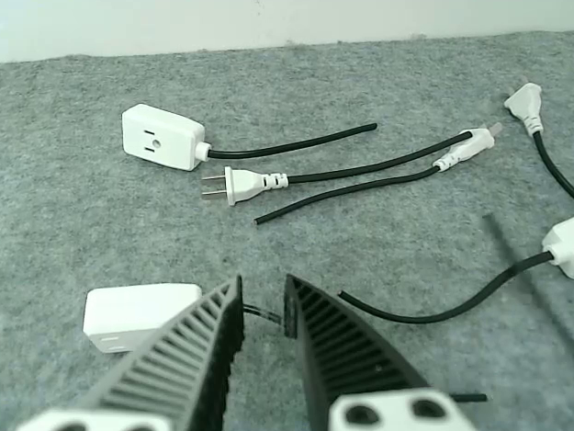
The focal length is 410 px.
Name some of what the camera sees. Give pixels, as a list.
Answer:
- thin cord (261, 314)

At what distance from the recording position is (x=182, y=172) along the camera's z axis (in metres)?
0.275

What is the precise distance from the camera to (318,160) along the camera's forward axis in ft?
0.938

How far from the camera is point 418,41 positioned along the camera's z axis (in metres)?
0.391

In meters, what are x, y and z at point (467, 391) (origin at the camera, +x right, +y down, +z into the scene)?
(0.083, 0.081, 0.191)

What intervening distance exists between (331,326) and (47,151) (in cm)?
25.8

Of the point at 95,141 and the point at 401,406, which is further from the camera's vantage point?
the point at 95,141

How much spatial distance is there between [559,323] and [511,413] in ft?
0.193

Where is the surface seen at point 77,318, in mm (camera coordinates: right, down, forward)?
(-105, 51, 208)

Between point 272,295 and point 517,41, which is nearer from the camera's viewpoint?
point 272,295

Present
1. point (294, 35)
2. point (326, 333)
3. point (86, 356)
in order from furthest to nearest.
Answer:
point (294, 35) > point (86, 356) > point (326, 333)

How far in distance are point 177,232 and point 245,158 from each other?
0.074 meters

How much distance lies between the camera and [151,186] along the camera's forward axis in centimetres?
26.6

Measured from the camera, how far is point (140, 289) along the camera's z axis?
0.612ft

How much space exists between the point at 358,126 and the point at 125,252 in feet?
0.610

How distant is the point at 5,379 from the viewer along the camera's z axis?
0.616 feet

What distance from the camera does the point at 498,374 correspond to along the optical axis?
0.644ft

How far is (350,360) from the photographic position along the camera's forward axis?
0.091m
